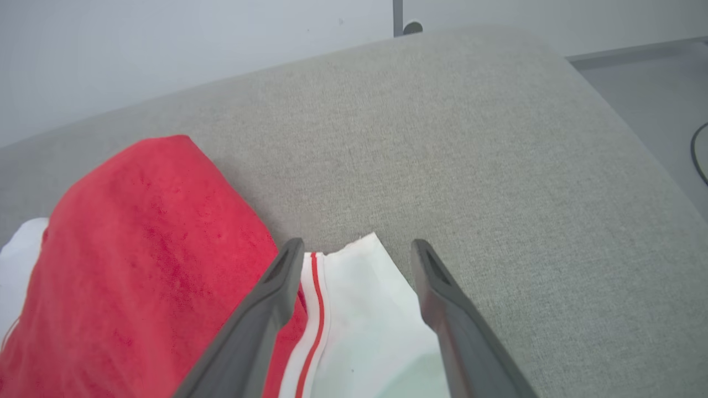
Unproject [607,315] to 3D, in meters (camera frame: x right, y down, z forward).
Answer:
(0.168, 0.063, 0.174)

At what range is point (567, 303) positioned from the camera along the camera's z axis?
0.179m

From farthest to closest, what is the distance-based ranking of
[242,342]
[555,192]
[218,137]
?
[218,137] → [555,192] → [242,342]

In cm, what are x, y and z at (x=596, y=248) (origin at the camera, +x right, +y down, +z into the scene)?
(17.6, 2.1, 19.3)

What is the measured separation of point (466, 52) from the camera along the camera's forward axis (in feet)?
1.059

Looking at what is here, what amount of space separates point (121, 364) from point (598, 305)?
29.6cm

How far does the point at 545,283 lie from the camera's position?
18.6 cm

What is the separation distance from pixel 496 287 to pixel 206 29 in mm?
601

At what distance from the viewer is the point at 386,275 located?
0.190m

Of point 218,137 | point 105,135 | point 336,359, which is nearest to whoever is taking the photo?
point 336,359

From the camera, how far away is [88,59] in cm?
47.2

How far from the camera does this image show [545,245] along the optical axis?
0.197 m

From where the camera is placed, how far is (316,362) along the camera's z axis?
0.155 m

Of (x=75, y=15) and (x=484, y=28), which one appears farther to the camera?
(x=75, y=15)

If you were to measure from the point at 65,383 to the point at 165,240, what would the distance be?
0.325 feet

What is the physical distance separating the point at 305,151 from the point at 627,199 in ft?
0.902

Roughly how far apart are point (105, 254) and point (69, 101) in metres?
0.618

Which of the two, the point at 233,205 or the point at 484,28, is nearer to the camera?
the point at 233,205

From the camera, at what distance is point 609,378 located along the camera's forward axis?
0.160m

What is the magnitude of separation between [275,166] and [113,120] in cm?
28.6

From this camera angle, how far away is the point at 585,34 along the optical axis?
24.44 inches

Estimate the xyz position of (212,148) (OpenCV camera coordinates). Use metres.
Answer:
(-0.148, -0.075, 0.282)

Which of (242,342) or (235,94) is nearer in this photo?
(242,342)
